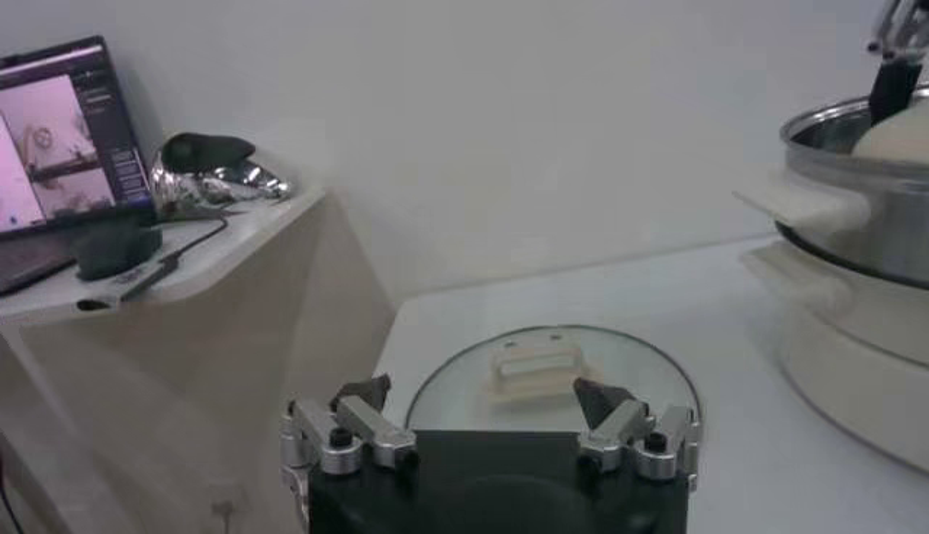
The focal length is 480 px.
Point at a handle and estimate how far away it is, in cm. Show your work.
Location: (799, 280)
Endpoints: (753, 251), (845, 310)
Size in pixels = √((845 - 753)² + (310 - 251)²) = 109 px
Real size ≈ 7.8 cm
Distance = focal length × real size / size in pixels = 480 × 7.8 / 109 = 34.3 cm
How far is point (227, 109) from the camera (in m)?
0.685
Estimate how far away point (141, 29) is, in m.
0.652
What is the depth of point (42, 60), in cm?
66.1
